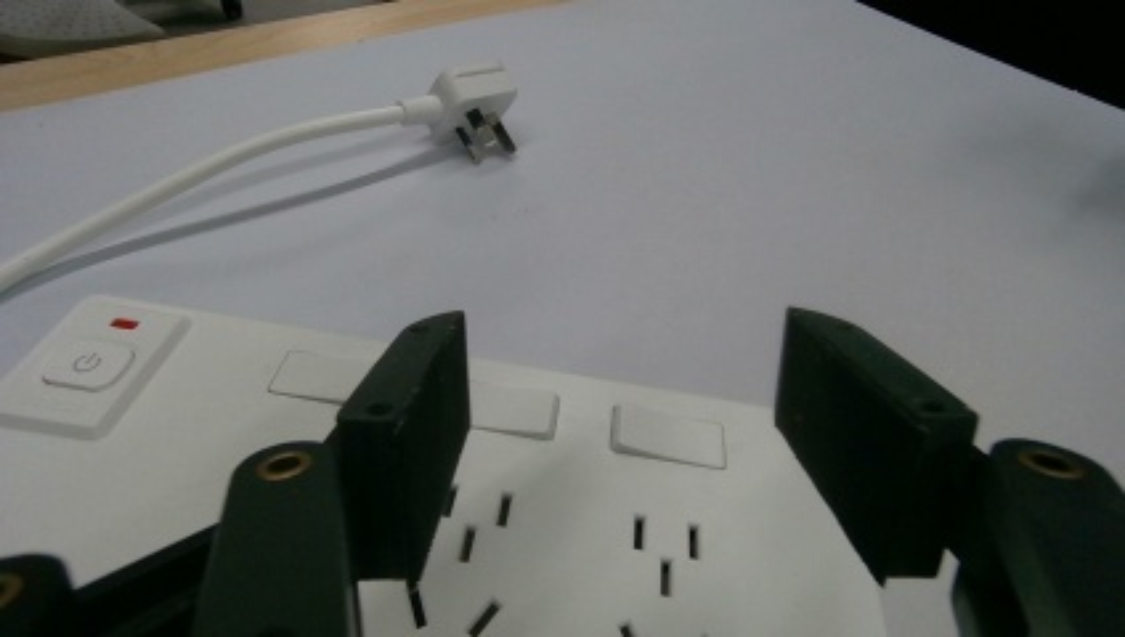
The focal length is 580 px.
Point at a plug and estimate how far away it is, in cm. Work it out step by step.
Pixel: (473, 88)
Opposite edges: (473, 67), (473, 160)
Apparent size = 160 − 67 = 93 px
Physical size ≈ 3.9 cm
Distance from the camera = focal length × physical size ÷ apparent size = 580 × 3.9 ÷ 93 = 24.3 cm
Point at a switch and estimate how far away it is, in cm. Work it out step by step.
Pixel: (654, 433)
Opposite edges: (611, 427), (724, 444)
Apparent size = √((724 − 611)² + (444 − 427)²) = 114 px
Physical size ≈ 3.0 cm
Distance from the camera = focal length × physical size ÷ apparent size = 580 × 3.0 ÷ 114 = 15.3 cm
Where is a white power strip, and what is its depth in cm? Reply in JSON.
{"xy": [638, 524], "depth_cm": 13.4}
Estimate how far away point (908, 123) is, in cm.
33.7
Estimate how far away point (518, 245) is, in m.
0.229
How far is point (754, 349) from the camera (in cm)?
20.5
